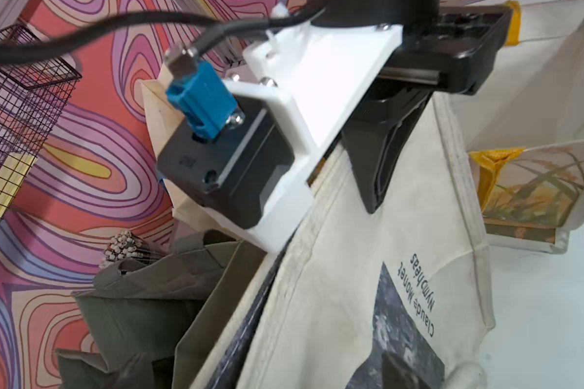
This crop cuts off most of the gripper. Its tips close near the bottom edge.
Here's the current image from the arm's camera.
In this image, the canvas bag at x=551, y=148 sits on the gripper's right.
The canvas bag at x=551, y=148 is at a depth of 25.4 centimeters.
